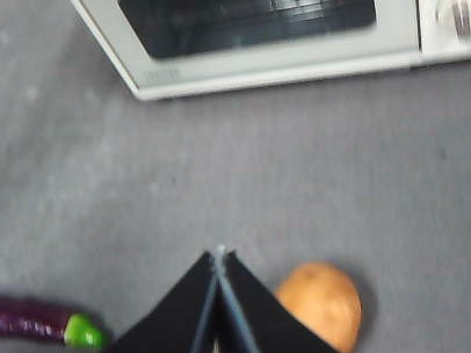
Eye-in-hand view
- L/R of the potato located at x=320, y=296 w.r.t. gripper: Right.
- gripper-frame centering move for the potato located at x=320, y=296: Right by 6.6 cm and down by 13.8 cm.
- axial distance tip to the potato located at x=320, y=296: 17.7 cm.
